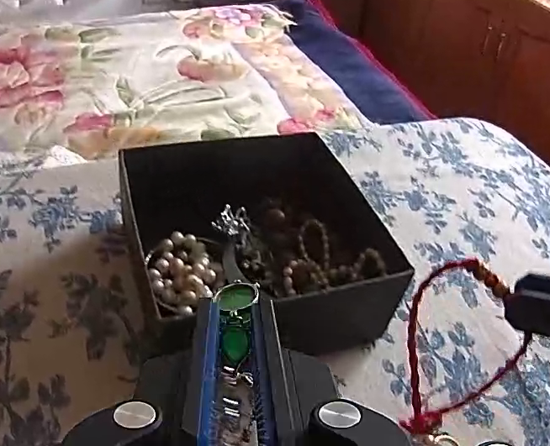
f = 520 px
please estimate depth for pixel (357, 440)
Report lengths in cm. Pixel (357, 440) sits about 7.5 centimetres away.
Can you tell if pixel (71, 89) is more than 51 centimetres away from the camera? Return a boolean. true
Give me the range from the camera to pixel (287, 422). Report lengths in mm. Roughly 82 millimetres.
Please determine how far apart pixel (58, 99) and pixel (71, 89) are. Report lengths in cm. About 5.6 centimetres, straight-line.
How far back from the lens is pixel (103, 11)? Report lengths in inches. Roughly 75.7 inches from the viewpoint.
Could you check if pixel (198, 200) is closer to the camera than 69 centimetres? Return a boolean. true
